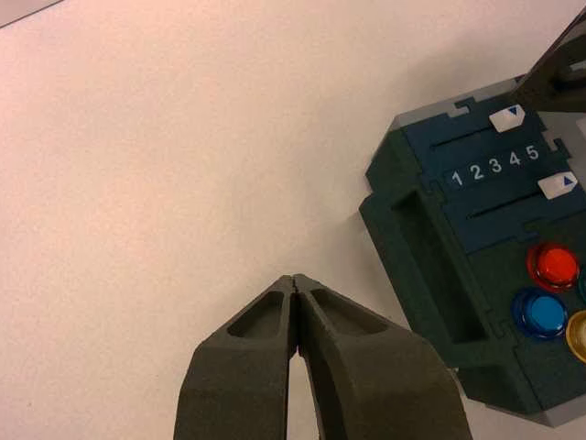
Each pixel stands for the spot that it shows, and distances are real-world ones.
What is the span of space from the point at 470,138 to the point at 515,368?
5.97 inches

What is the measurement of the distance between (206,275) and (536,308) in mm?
237

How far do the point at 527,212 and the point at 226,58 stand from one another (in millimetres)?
301

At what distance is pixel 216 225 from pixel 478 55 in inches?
12.32

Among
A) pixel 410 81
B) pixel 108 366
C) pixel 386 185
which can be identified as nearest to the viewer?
pixel 386 185

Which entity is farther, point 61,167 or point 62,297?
point 61,167

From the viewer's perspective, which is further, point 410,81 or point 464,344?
point 410,81

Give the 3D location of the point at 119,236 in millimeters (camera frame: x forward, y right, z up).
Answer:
(340, -154, -14)

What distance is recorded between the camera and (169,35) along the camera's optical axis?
40.2 centimetres

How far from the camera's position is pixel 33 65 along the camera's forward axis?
386mm

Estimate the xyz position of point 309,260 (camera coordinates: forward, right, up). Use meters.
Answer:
(0.342, 0.014, -0.035)

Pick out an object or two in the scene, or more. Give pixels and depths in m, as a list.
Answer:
- top slider (507,115): 0.282 m
- twin white slider (557,183): 0.265 m

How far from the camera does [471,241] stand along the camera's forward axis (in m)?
0.26

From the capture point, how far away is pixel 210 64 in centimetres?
39.4

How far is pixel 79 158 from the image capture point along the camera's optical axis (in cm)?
35.9

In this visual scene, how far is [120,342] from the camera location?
1.033ft

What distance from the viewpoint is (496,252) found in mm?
263

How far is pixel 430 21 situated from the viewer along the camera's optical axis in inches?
16.57
